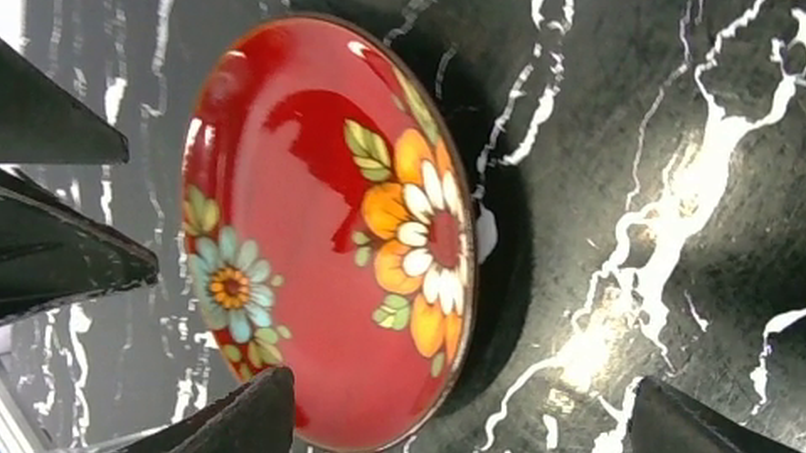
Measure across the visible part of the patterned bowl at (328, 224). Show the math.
True size ≈ 15.2 cm
Edges: (329, 19), (329, 450)
Size in pixels = 450 − 19 = 431 px
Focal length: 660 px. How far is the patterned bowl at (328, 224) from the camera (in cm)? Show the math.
Distance from the camera = focal length × true size / size in pixels = 660 × 15.2 / 431 = 23.3 cm
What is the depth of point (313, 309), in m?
0.262
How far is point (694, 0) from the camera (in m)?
0.160
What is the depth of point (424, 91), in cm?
19.5
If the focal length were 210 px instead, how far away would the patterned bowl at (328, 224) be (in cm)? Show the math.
Distance from the camera = focal length × true size / size in pixels = 210 × 15.2 / 431 = 7.4 cm
